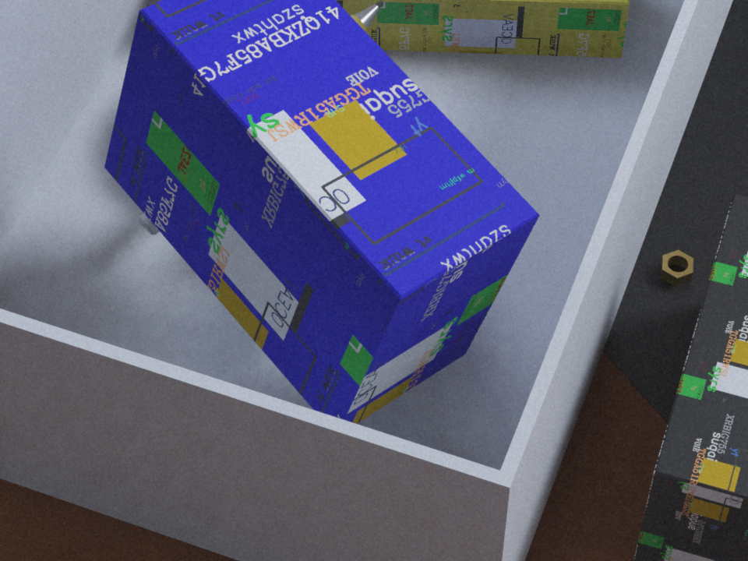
**Question:** i need the depth for the box located at (314, 193)
Give it in centimetres. No need to be exact. Return JSON.
**Answer:** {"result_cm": 65}

**Question:** please estimate depth for pixel (647, 324)
Give it in centimetres. No need to be exact. Return JSON.
**Answer:** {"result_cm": 81}

**Question:** From where the camera stands, is the nut located at (677, 260) or pixel (372, 146) closer? Return JSON.
**Answer:** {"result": "pixel (372, 146)"}

**Question:** Pixel (181, 411) or pixel (610, 93), which one's closer? Return JSON.
**Answer:** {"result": "pixel (181, 411)"}

**Question:** What's the z-distance of pixel (179, 527) from the camera (centimetres)? No need to be exact. Return JSON.
**Answer:** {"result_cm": 74}

